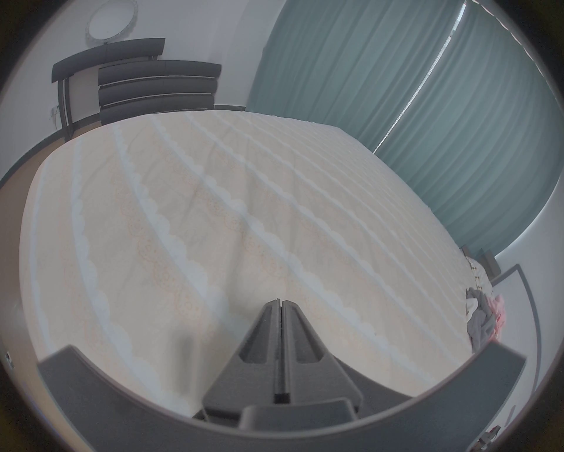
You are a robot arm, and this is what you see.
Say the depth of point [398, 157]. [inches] It's roughly 40.7 in from the lens.
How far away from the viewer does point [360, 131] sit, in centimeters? 114.7 cm or so.
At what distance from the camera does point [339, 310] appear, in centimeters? Somewhere near 13.9 cm.
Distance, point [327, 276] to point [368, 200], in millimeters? It's about 255 mm.
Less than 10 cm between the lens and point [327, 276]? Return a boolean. False
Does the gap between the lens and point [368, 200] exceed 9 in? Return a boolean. True
